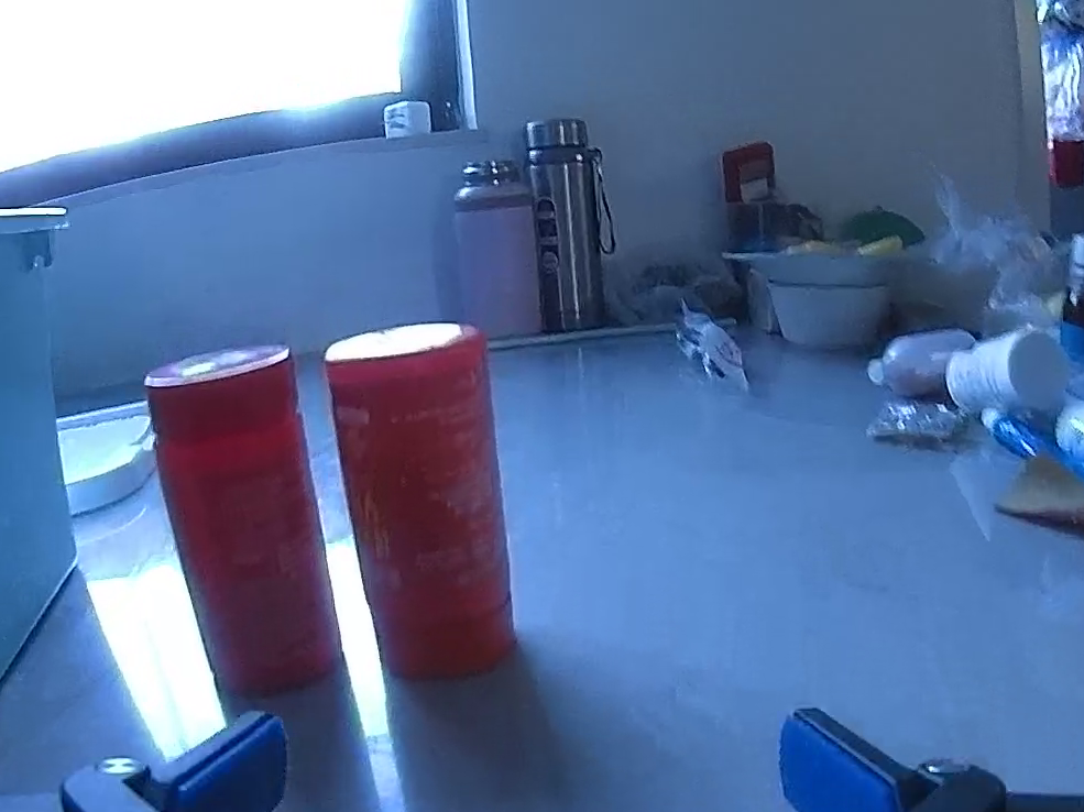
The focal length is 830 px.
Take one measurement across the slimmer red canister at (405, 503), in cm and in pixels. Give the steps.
Real span ~ 4.6 cm
Edges: (349, 510), (500, 493)
Span in the image = sqrt((500 - 349)**2 + (510 - 493)**2) = 152 px
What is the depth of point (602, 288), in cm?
89.0
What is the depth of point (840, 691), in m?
0.236
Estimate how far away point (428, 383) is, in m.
0.228
